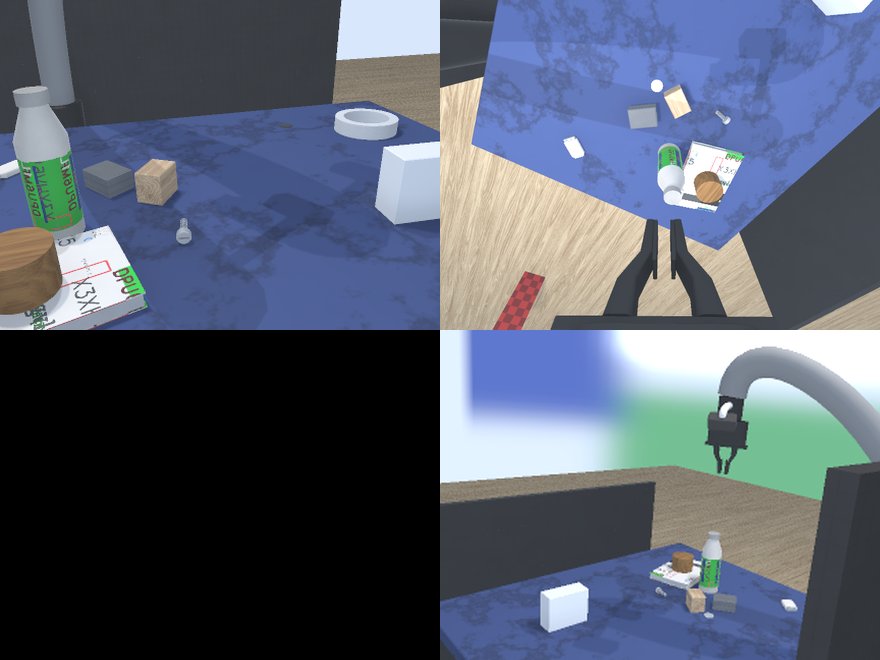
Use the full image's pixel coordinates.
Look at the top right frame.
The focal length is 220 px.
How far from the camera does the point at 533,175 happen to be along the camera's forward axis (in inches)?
52.29

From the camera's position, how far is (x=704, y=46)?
1.269 ft

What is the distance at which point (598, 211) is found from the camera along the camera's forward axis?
1.477m

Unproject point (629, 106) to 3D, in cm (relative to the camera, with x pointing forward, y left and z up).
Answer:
(43.8, 5.9, 11.6)

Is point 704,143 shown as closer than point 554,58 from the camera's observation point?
No

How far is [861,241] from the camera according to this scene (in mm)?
498

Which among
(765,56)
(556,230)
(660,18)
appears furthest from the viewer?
(556,230)

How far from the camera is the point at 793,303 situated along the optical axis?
56.3 cm

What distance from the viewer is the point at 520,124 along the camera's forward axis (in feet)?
1.506

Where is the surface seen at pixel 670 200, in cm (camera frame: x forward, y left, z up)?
(36.6, -1.8, -6.0)

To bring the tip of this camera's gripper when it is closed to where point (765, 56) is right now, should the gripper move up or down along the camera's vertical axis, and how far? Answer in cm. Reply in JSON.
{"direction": "up", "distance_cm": 23.6}

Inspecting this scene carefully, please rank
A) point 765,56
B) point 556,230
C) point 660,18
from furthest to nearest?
point 556,230
point 765,56
point 660,18

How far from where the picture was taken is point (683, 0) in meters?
0.353

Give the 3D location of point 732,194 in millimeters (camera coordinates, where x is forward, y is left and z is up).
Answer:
(557, -182, -75)

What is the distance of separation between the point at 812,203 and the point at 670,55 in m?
0.575

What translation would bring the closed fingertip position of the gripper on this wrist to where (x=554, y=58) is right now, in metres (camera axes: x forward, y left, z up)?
(0.246, 0.190, 0.233)

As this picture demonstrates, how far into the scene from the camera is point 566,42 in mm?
383

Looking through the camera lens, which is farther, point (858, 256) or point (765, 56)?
point (858, 256)

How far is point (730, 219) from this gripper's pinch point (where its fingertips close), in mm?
500

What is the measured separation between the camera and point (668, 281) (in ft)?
6.205

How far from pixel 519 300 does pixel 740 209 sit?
186.5cm

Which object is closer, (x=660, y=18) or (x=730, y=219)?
(x=660, y=18)

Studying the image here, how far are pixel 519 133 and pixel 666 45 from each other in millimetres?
351

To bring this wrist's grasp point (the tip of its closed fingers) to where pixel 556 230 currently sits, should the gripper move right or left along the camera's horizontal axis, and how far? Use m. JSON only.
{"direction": "left", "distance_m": 0.735}

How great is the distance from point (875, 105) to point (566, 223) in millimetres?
1620

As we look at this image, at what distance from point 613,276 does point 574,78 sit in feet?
5.981

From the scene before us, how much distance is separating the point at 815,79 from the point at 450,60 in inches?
27.80
